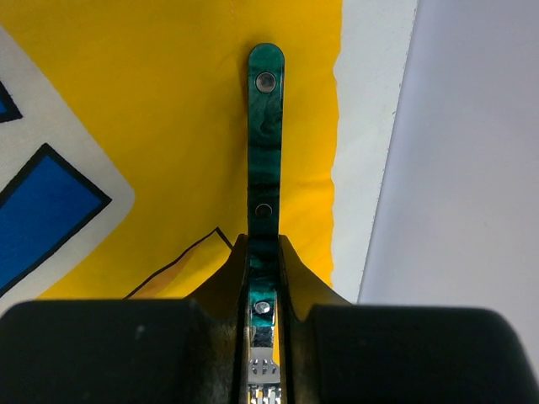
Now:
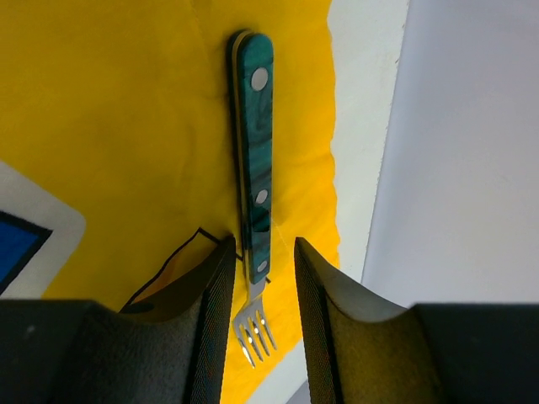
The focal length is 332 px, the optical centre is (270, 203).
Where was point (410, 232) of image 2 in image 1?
[402, 273]
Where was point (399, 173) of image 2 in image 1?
[394, 214]
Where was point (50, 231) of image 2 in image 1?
[110, 200]
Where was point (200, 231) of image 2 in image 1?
[216, 230]
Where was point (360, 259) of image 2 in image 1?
[353, 297]
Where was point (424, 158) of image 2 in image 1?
[416, 201]
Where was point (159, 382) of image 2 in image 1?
on the gripper
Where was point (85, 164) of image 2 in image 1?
[146, 151]
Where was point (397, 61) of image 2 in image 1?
[393, 112]
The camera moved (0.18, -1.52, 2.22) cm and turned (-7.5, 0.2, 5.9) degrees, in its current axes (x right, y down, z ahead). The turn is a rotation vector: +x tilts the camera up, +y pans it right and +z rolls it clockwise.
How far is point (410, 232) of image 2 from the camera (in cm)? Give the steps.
Same point in image 1: (402, 273)
Lens distortion: small
Corrected for the turn = (402, 273) rotated by (7.5, -0.2, -5.9) degrees = (403, 215)
Parallax in y = 215 − 232 = -17 px
Pixels from centre = 215 − 203 = 12 px
Depth = (focal length × move down − pixels from centre × move ahead) / parallax = (332 × (-1.52) − 12 × 2.22) / (-17) = (-504.64 − 26.64) / (-17) = -531.28 / (-17) = 31.3 cm
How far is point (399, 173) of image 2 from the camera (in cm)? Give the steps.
Same point in image 1: (394, 214)
Lens distortion: small
Corrected for the turn = (394, 214) rotated by (7.5, -0.2, -5.9) degrees = (392, 158)
Parallax in y = 158 − 173 = -15 px
Pixels from centre = 158 − 203 = -45 px
Depth = (focal length × move down − pixels from centre × move ahead) / parallax = (332 × (-1.52) − (-45) × 2.22) / (-15) = (-504.64 − (-99.9)) / (-15) = -404.74 / (-15) = 27.0 cm
